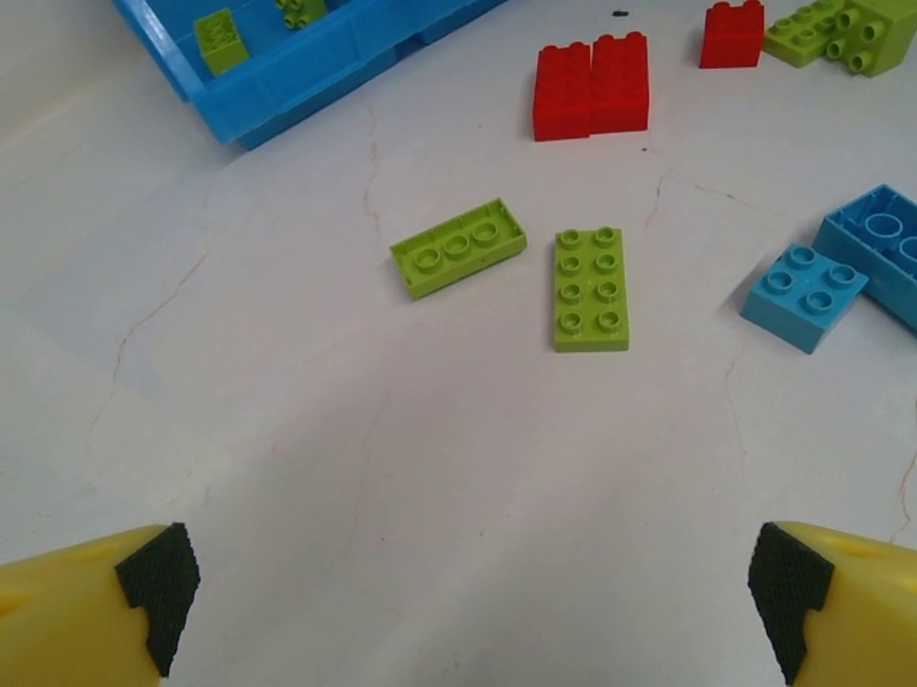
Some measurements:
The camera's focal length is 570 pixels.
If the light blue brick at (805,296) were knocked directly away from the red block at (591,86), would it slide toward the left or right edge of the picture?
right
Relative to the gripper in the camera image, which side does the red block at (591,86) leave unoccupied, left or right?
left
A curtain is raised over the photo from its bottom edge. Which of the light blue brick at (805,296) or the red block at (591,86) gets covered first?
the light blue brick
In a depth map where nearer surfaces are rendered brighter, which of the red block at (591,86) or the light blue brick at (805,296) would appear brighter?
the light blue brick
